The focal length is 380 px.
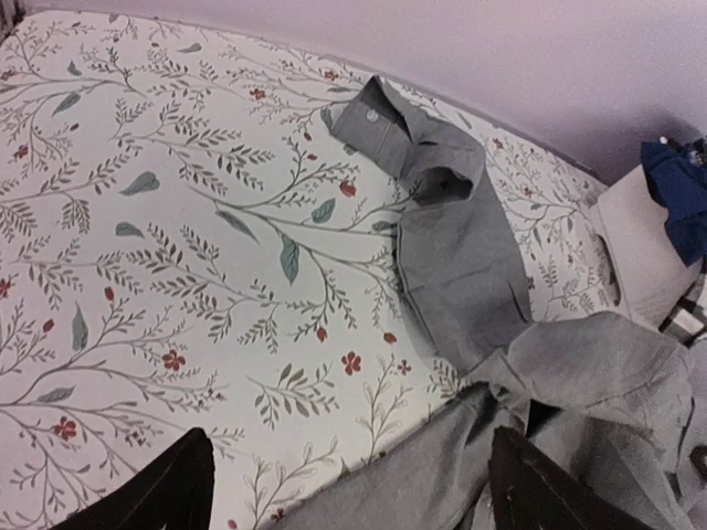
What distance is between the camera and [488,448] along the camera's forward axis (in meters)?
0.275

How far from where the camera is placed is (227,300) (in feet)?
0.826

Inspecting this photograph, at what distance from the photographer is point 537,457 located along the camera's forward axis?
0.237ft

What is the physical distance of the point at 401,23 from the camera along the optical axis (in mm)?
363

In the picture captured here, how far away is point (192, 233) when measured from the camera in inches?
10.15

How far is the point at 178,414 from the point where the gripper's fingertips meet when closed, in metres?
0.169

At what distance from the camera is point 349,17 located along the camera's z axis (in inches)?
14.01

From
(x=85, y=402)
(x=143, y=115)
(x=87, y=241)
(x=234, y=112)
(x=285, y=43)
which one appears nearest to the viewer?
(x=85, y=402)

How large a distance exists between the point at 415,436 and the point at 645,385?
181mm

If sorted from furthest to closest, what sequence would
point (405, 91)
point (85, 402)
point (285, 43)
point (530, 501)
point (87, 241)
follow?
1. point (405, 91)
2. point (285, 43)
3. point (87, 241)
4. point (85, 402)
5. point (530, 501)

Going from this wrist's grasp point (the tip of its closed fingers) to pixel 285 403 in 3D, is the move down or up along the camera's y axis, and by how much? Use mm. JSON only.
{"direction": "down", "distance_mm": 47}

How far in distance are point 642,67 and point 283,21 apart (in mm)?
483

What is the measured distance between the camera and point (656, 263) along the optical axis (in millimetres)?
383

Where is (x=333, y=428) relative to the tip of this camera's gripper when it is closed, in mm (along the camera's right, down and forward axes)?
(-13, 68, 156)

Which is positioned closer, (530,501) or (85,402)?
(530,501)

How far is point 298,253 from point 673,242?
0.437 m

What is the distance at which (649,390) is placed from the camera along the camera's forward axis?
20.1 cm

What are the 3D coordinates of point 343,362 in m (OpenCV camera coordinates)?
(-0.005, 0.075, 0.271)

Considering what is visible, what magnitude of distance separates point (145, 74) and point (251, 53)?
11.3cm

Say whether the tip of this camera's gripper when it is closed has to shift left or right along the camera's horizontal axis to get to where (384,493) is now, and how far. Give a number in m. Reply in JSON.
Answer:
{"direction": "right", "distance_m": 0.025}

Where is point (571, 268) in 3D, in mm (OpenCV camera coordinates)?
(289, 11, 434)

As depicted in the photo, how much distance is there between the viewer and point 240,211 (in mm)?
279

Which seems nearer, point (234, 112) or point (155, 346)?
point (155, 346)

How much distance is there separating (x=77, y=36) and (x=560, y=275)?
2.004 ft

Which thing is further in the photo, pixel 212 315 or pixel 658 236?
pixel 658 236

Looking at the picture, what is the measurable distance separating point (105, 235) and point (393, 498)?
0.286 m

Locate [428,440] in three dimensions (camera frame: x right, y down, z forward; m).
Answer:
(0.061, 0.142, 0.270)
